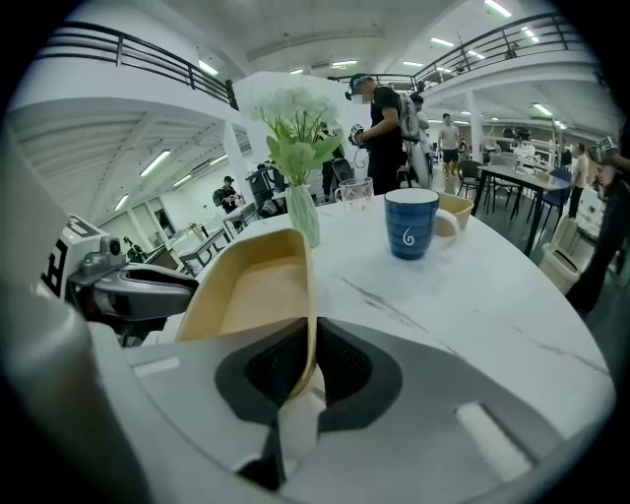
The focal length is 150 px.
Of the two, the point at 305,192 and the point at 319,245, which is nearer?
the point at 305,192

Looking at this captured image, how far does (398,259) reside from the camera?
21.6 centimetres

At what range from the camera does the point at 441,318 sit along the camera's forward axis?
0.397ft

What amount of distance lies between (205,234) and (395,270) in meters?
2.252

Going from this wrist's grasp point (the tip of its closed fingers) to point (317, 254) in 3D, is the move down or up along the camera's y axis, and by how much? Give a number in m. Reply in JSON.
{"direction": "up", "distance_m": 0.036}

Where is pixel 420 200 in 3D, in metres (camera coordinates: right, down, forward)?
(0.129, -0.056, 0.157)

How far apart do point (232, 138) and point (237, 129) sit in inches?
25.46

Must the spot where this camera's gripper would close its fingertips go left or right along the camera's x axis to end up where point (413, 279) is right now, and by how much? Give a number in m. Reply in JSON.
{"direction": "right", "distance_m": 0.138}

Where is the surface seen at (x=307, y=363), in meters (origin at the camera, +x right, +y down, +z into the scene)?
(-0.006, 0.084, 0.090)

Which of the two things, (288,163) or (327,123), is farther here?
(288,163)

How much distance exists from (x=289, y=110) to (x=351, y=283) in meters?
0.242

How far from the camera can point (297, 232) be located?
171 mm

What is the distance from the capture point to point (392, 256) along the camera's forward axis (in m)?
0.226

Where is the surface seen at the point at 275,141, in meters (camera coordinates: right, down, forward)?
(-0.065, -0.168, 0.206)

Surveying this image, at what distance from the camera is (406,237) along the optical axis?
18.2 centimetres

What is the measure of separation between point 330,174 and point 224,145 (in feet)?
7.642

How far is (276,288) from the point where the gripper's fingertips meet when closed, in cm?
6.9

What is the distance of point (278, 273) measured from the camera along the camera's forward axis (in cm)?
18.0

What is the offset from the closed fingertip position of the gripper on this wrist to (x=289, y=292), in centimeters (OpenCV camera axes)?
(-2.1, -0.2, 5.0)

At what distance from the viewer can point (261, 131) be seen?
298.8 centimetres

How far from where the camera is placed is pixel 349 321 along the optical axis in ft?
0.508

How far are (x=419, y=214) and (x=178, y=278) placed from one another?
0.293 metres

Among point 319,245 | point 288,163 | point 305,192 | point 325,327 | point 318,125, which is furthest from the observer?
point 319,245

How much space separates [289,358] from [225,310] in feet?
0.385

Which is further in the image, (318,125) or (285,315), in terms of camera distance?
(318,125)

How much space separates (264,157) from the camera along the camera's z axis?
3280 millimetres

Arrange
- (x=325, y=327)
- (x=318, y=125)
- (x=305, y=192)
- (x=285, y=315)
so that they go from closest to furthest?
(x=325, y=327), (x=285, y=315), (x=318, y=125), (x=305, y=192)
